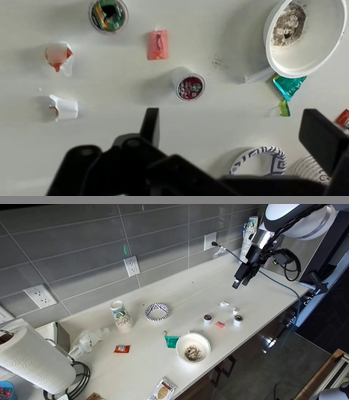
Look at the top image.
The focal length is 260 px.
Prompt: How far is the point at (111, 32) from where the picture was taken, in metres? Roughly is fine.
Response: I'd say 0.33 metres.

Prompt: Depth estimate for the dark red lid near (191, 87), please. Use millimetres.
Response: The depth is 407 millimetres.

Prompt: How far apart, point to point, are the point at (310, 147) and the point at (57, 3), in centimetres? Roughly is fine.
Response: Close to 33 centimetres.

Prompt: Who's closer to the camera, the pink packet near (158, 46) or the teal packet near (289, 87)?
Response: The pink packet, I think.

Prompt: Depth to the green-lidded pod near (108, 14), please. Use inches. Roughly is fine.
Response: About 13 inches from the camera.

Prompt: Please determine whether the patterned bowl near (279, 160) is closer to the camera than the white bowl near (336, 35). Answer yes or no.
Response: no

